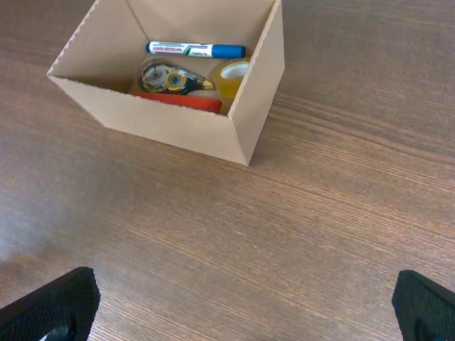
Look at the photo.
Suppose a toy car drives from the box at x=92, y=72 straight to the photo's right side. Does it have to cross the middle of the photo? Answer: yes
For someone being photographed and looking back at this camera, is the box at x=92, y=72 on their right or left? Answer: right
